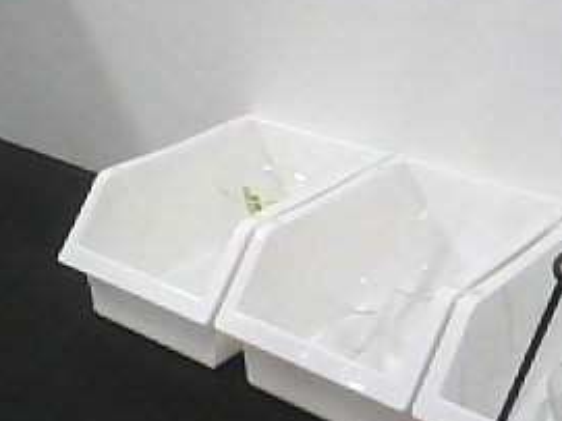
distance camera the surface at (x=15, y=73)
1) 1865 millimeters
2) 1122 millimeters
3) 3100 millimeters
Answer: 2
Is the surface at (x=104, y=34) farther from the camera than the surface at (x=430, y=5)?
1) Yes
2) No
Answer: 1
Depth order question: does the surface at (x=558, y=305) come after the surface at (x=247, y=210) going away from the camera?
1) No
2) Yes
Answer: 1
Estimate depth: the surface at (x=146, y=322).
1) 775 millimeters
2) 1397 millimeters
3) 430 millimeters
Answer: 1
